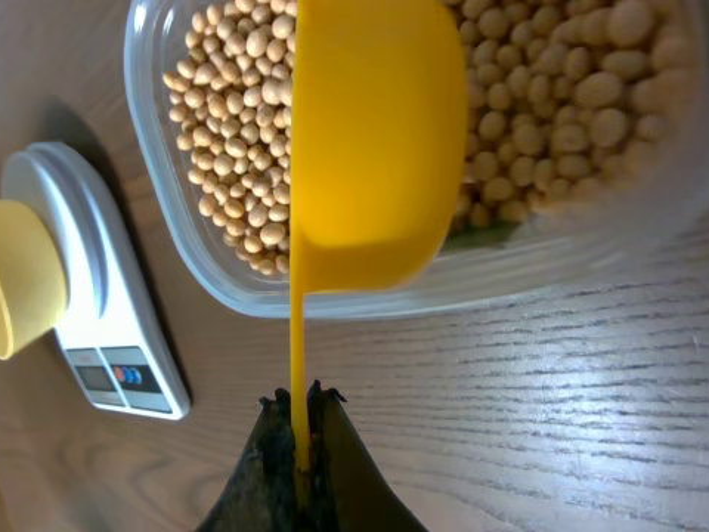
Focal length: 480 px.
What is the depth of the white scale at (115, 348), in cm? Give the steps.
True span ~ 21.6 cm
Edge pixels: (36, 143), (143, 414)
Apparent span = sqrt((143 - 36)**2 + (414 - 143)**2) = 291 px
Depth = focal length * true span / apparent span = 480 * 21.6 / 291 = 35.6 cm
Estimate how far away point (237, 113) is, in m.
0.160
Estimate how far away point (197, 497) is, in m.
0.386
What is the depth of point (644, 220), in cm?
8.5
